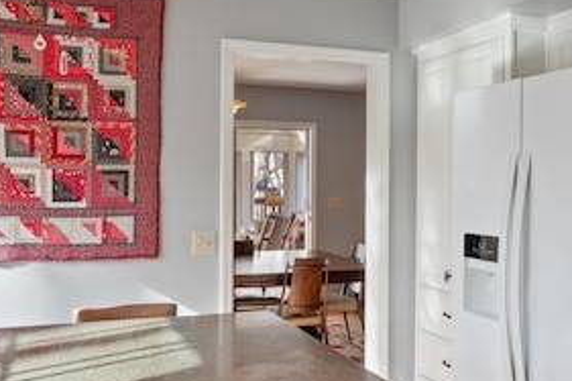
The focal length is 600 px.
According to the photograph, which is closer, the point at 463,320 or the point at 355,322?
the point at 463,320

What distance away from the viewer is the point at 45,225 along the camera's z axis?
2.66 m

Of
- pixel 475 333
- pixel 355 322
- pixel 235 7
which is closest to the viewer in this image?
pixel 475 333

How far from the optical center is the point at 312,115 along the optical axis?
6649 mm

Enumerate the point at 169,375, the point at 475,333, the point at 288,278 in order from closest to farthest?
the point at 169,375 → the point at 475,333 → the point at 288,278

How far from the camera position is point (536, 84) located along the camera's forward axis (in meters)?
2.26

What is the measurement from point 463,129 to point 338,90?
4.07 metres

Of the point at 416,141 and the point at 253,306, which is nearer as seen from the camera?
the point at 416,141

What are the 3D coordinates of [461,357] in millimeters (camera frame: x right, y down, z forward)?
(735, 707, 2646)

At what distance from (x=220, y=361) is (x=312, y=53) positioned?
2038mm

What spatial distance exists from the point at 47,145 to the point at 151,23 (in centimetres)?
76

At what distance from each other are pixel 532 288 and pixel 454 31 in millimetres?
1357

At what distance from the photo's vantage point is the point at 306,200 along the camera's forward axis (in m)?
6.76

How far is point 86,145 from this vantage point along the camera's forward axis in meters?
2.71

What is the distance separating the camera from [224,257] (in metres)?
3.01

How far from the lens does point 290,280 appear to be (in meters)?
4.51

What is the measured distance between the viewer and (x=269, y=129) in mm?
6437

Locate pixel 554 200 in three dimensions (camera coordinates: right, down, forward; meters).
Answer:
(0.93, 0.03, 2.17)

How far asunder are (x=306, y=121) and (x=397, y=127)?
3264mm

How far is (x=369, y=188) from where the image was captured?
11.1 ft

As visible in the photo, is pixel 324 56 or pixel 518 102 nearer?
pixel 518 102

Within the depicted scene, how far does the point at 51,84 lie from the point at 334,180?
175 inches

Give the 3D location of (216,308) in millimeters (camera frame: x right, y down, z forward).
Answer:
(-349, 580, 2979)
